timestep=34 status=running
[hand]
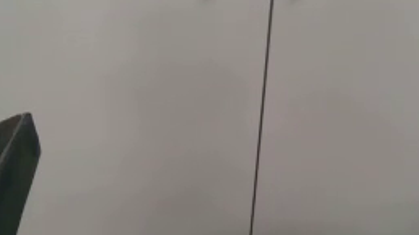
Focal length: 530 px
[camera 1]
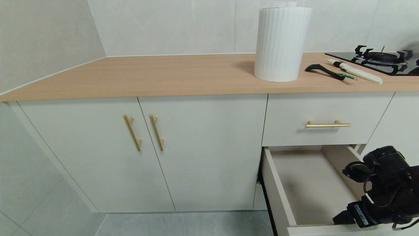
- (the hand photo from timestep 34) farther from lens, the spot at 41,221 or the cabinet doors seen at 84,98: The spot at 41,221
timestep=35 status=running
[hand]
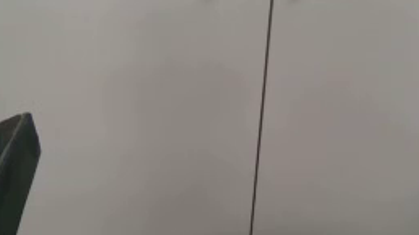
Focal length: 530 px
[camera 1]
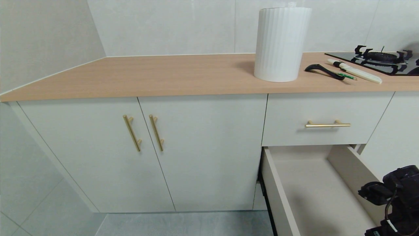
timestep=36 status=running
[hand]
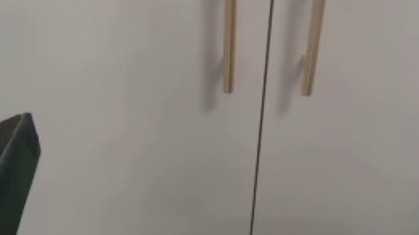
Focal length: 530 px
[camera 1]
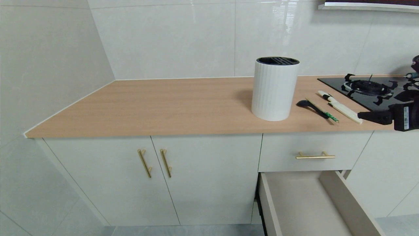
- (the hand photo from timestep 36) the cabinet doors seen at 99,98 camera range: 23 inches
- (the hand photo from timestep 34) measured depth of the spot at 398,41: 21 inches
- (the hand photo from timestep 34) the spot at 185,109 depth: 24 inches
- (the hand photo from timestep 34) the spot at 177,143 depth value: 25 inches
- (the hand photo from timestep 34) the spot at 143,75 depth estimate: 23 inches
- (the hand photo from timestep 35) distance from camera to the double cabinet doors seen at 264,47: 22 inches
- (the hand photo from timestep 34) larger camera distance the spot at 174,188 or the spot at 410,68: The spot at 174,188
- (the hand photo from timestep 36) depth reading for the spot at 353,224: 28 inches
